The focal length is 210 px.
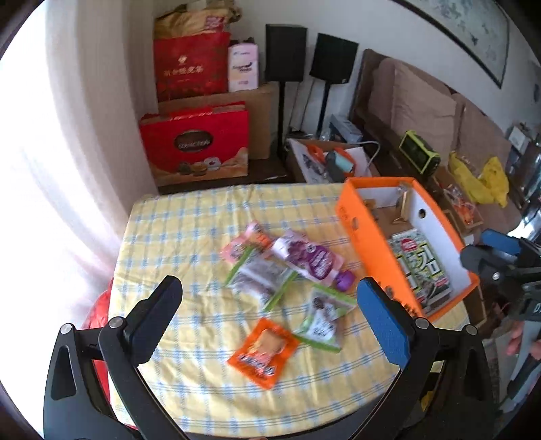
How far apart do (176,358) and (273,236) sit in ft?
0.746

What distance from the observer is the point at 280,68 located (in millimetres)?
594

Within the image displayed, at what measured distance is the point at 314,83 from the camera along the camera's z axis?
84.3 cm

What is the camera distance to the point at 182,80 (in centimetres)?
47.6

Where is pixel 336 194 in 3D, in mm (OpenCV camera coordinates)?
(134, -47, 397)

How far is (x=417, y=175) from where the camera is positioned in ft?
1.731

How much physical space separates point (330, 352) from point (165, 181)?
2.111 ft

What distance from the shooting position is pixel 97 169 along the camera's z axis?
24.2 cm

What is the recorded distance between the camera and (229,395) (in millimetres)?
171

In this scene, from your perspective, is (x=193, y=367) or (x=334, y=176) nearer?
(x=193, y=367)

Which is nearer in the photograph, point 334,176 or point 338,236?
point 338,236

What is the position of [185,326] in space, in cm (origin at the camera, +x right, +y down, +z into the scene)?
(-10.5, 13.6, 22.3)

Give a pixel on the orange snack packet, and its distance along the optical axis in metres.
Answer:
[264, 354], 0.201 metres

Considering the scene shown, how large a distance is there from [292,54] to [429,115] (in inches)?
28.16

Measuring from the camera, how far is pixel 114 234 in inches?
12.72

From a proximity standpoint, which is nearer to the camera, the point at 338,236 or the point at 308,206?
the point at 338,236

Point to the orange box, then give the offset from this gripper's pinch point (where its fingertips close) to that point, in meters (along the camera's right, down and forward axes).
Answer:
(372,244), offset (0.143, 0.001, 0.131)

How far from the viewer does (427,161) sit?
19.25 inches
